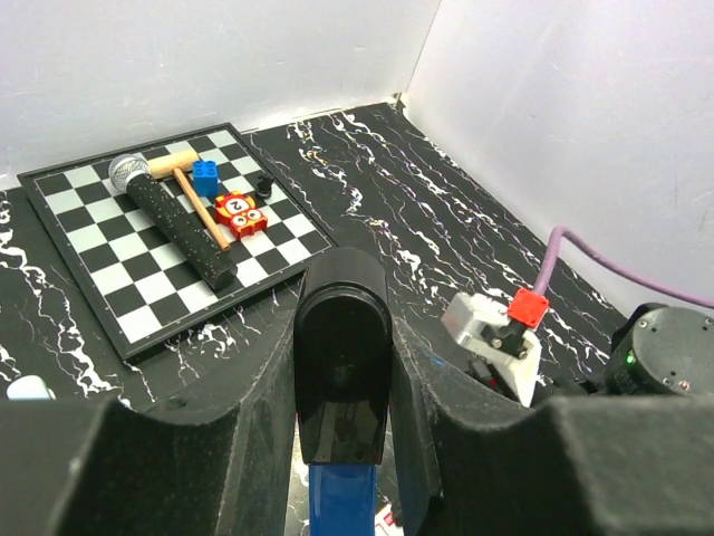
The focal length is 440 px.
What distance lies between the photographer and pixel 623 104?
63.9 centimetres

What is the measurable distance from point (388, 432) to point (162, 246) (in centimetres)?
36.0

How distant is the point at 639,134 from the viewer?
635 mm

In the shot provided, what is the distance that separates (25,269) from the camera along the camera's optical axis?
0.51 metres

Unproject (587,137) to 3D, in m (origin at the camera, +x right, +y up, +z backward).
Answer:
(0.381, 0.213, -0.692)

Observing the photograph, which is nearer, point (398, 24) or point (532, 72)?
point (532, 72)

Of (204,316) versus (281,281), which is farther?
(281,281)

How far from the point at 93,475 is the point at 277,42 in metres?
0.76

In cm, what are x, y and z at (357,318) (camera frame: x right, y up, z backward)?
(0.2, -1.3, -11.6)

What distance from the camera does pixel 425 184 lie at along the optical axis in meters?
0.80

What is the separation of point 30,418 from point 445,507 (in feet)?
0.19

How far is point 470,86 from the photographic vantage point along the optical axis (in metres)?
0.83

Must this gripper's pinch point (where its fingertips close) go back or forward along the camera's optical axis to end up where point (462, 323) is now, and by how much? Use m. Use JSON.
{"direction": "forward", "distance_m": 0.123}

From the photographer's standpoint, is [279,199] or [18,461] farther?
[279,199]

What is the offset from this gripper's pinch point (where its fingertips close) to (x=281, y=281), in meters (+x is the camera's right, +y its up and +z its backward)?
(-0.085, 0.005, -0.421)

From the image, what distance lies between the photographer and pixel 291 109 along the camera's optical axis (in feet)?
2.66

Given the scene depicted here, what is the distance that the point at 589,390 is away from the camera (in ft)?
0.98

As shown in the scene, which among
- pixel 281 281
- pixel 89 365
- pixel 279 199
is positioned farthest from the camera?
pixel 279 199

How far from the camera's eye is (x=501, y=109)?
794mm

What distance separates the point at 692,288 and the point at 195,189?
0.75 metres

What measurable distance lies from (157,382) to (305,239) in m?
0.27

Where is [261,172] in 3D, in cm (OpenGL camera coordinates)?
(-13.6, 15.4, -68.0)

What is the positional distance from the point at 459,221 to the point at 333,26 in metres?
0.39

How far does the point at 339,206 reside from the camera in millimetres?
709

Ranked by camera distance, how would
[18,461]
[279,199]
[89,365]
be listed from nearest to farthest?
[18,461], [89,365], [279,199]

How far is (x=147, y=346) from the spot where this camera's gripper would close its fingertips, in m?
0.39

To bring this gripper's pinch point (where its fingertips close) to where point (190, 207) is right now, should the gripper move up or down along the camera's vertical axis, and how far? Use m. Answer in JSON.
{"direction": "up", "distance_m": 0.107}
